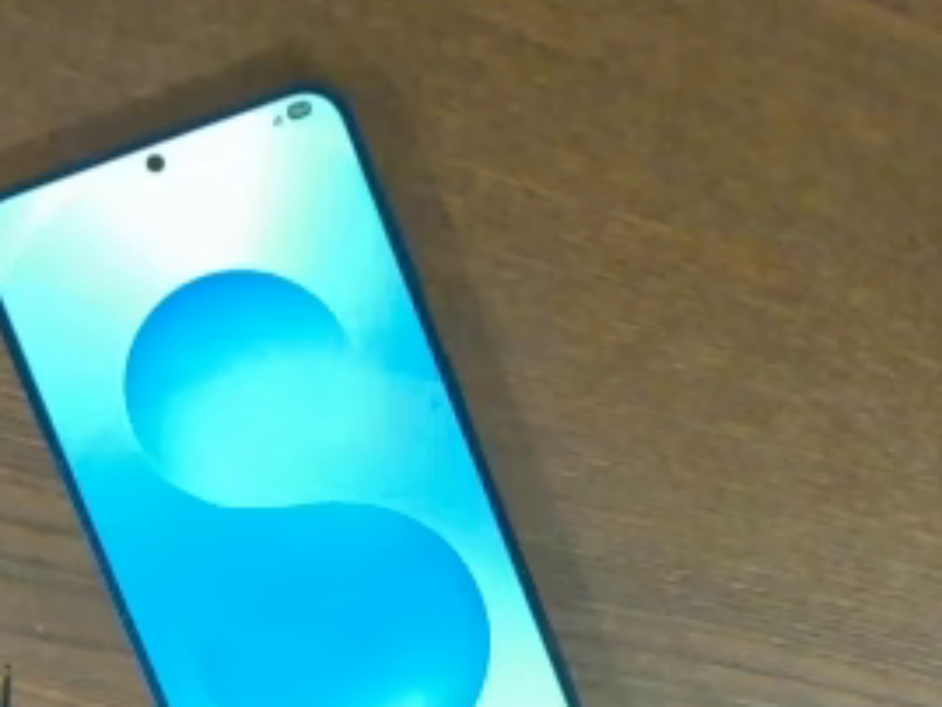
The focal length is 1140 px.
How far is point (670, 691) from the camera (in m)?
0.24
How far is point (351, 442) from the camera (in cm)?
22.0
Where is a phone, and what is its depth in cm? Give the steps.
Position in the image: (190, 267)
Opposite edges: (112, 590), (477, 446)
Apparent span = √((477 − 112)² + (590 − 446)²) = 392 px
Actual span ≈ 7.5 cm
Distance from the camera = focal length × actual span / apparent span = 1140 × 7.5 / 392 = 21.8 cm
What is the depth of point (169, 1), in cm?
22.2
